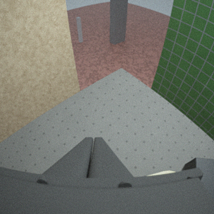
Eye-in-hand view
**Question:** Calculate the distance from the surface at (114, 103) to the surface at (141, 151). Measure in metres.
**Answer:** 0.11 m

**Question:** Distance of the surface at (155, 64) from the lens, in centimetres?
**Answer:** 191 cm

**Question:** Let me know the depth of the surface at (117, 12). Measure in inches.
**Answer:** 70 in

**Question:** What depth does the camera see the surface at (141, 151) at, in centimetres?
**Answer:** 22 cm

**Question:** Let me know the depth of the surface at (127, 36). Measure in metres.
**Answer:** 2.45 m

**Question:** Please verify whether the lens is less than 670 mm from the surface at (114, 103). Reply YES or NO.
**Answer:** YES

